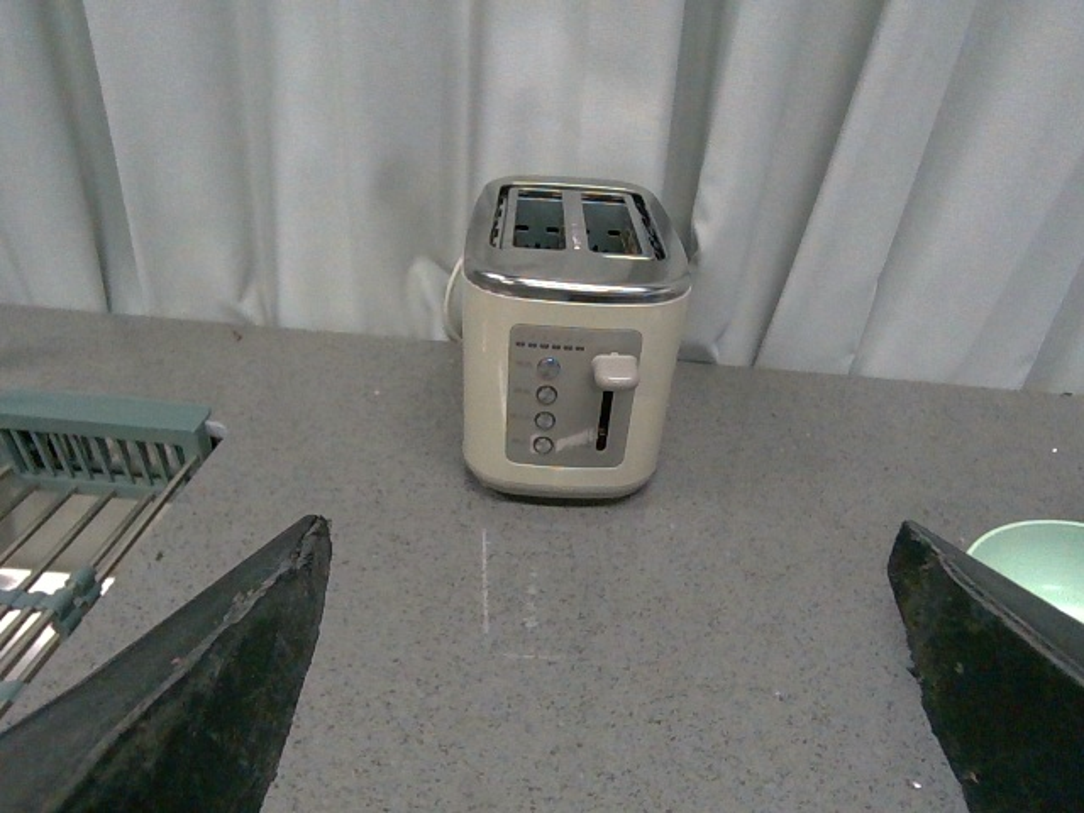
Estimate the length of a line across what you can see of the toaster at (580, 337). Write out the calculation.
Actual span ≈ 14.2 cm
Edge pixels: (463, 337), (680, 337)
Span in the image = 680 - 463 = 217 px
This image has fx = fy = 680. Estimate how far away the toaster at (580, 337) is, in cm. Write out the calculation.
Distance = focal length · actual span / span in the image = 680 · 14.2 / 217 = 44.5 cm
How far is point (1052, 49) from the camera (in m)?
0.54
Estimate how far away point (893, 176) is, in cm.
58.9
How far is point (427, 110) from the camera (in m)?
0.62
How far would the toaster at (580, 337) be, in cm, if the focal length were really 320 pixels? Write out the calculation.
Distance = focal length · actual span / span in the image = 320 · 14.2 / 217 = 20.9 cm
